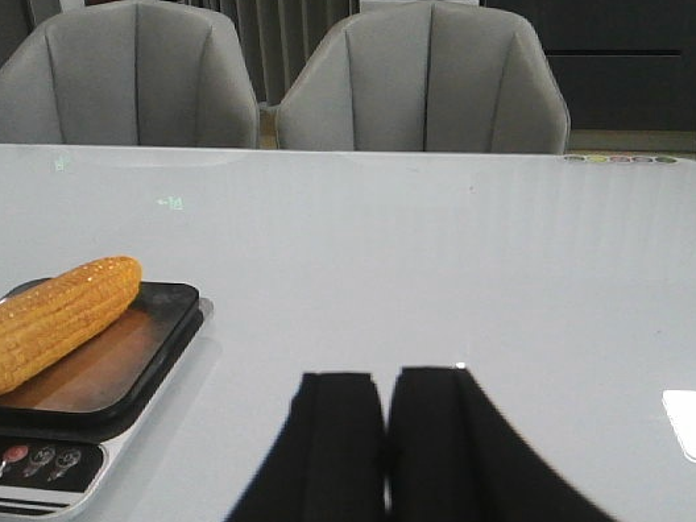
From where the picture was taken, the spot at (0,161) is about 88.0 centimetres away.
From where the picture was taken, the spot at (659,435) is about 37.9 centimetres away.
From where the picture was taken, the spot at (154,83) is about 118.5 centimetres away.
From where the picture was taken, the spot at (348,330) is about 48.8 centimetres away.
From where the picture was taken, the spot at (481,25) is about 108.5 centimetres away.
